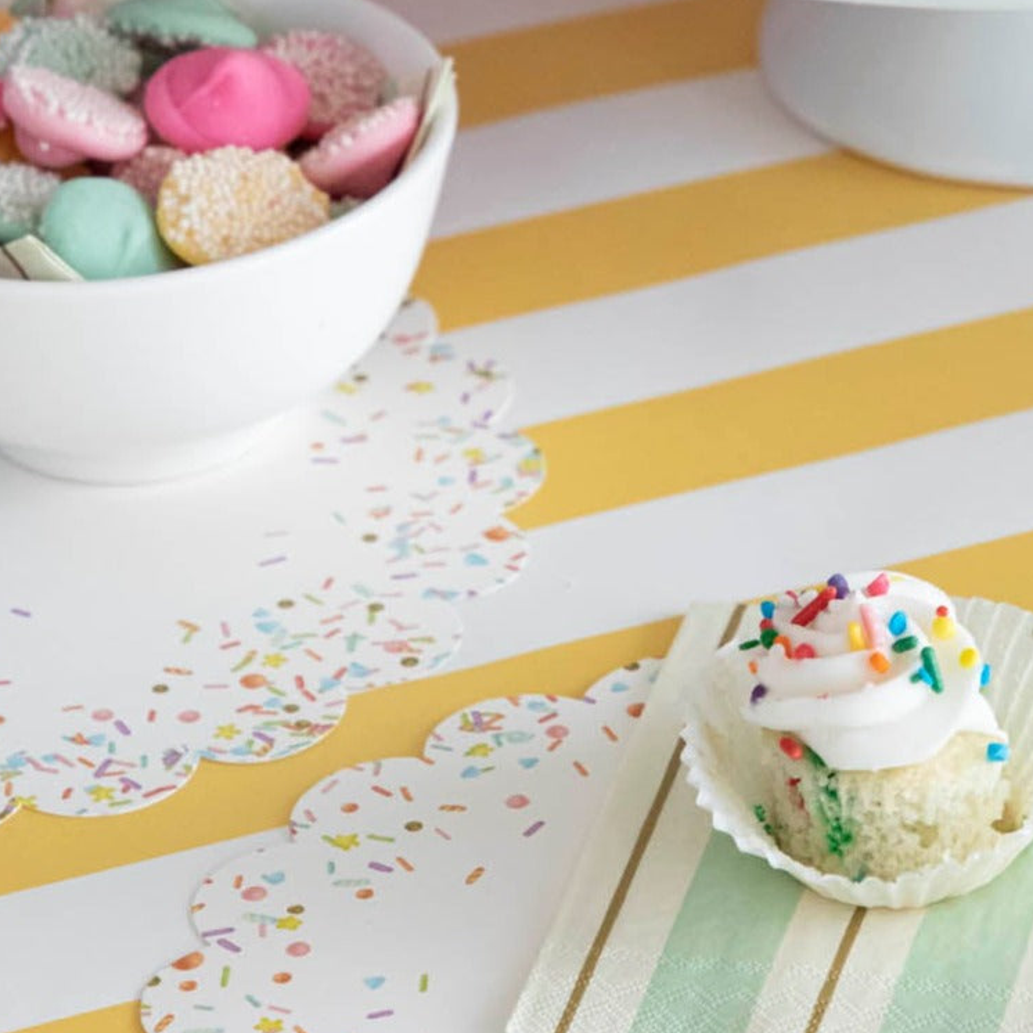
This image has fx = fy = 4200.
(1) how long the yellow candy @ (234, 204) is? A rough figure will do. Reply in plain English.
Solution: 0.03 metres, roughly.
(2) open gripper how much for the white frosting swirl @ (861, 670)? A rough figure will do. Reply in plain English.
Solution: Something like 0.04 metres.
